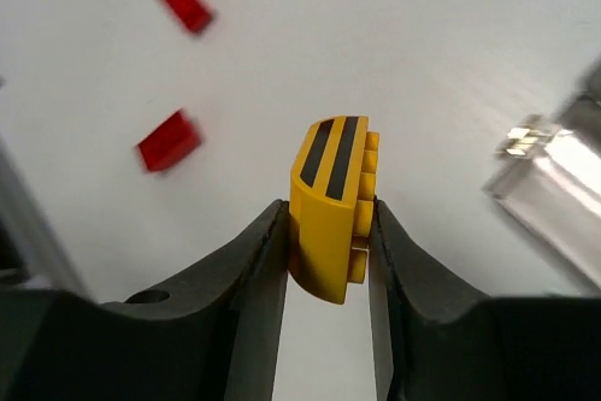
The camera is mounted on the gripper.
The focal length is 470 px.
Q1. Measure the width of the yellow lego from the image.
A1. 2.3 cm.

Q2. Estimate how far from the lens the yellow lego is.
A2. 12.4 cm.

